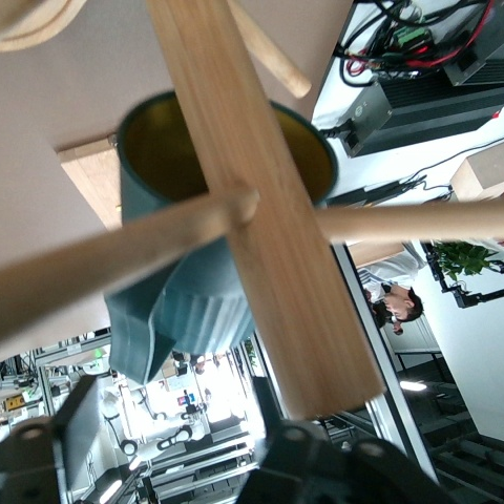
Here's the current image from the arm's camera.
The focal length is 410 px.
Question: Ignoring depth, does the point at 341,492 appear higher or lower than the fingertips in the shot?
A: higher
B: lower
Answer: B

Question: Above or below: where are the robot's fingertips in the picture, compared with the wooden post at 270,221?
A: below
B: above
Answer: A

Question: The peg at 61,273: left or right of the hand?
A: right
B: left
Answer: B

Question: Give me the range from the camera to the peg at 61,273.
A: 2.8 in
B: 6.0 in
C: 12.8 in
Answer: A

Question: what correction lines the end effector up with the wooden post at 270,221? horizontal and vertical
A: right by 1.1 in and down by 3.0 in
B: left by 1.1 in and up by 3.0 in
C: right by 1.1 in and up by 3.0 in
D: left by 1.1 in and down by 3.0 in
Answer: C

